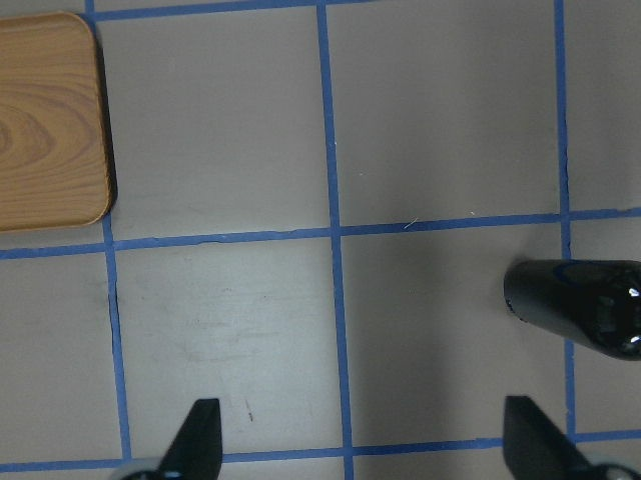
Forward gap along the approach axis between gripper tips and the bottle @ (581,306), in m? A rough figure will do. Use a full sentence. Only counting the approach direction, the bottle @ (581,306) is forward of the fingertip plane by 0.18 meters.
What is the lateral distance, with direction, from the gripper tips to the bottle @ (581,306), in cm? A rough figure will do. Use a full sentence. The horizontal offset in the image from the tool tip to the bottle @ (581,306) is 18 centimeters to the right.
